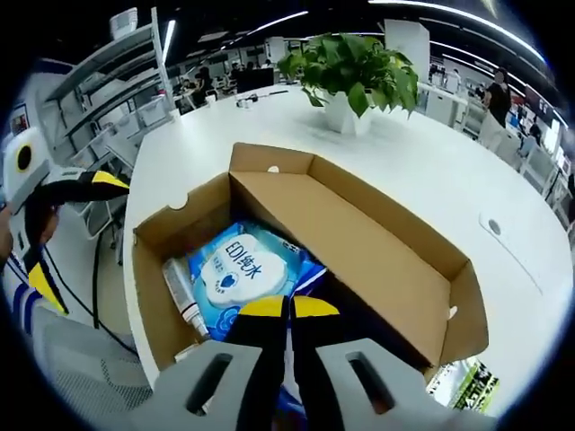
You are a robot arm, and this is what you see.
Measure the straight-line distance from the blue wipes pack located at <242, 269> to the lid located at <351, 225>. Give it in centimeters. Digits only. 12.7
What is the distance between the camera and point <193, 265>? Give it in centimeters. Digits only. 19.4
Is the lid located at <351, 225> at a shallower depth than the blue wipes pack located at <242, 269>? Reply YES or NO. NO
